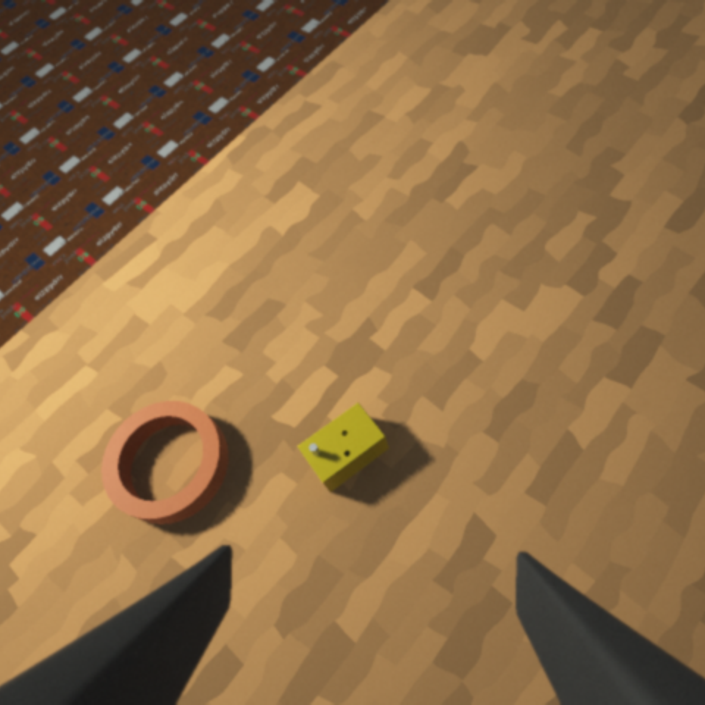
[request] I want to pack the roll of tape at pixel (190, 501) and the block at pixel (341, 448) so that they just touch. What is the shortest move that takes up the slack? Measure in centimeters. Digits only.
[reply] 7.1
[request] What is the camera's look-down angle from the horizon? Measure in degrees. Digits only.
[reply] 62
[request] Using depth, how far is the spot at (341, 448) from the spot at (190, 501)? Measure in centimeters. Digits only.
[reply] 13.4
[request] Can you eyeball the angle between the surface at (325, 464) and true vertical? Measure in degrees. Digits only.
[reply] 90
